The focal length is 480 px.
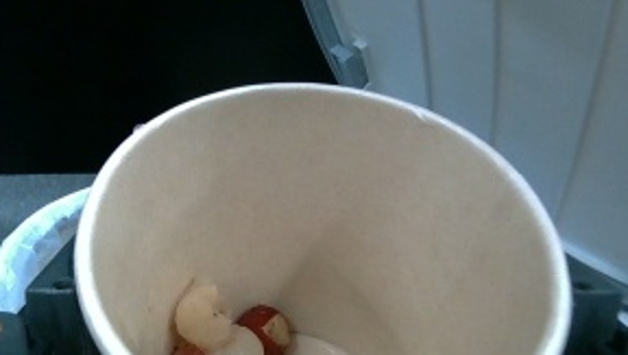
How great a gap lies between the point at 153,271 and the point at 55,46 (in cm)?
71.4

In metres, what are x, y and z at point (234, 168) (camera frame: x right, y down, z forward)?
(-0.018, -0.002, 0.107)

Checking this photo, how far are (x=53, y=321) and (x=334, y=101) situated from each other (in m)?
0.07

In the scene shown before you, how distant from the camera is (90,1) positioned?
24.79 inches

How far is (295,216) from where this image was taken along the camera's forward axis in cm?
12.6

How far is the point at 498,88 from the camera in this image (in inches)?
6.94

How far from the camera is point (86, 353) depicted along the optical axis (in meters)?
0.07

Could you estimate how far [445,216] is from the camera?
97 mm

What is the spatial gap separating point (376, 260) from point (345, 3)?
0.14m

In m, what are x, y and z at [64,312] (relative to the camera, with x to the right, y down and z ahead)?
(-0.038, 0.020, 0.066)

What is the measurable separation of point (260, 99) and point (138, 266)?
1.61 inches

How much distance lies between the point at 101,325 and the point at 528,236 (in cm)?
6.7

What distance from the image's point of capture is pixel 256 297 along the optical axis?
14.3 centimetres

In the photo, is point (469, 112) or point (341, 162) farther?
point (469, 112)

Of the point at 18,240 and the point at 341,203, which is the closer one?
the point at 341,203

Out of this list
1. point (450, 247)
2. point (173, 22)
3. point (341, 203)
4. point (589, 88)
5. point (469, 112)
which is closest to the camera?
point (450, 247)

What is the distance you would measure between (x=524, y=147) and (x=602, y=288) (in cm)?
11.9

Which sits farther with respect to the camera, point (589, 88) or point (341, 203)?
point (589, 88)

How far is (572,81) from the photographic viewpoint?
0.15 metres

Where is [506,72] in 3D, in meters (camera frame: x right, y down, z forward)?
(0.063, -0.035, 0.169)

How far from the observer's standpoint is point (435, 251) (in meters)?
0.10

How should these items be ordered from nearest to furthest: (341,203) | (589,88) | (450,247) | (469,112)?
(450,247) → (341,203) → (589,88) → (469,112)

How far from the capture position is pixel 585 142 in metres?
0.16
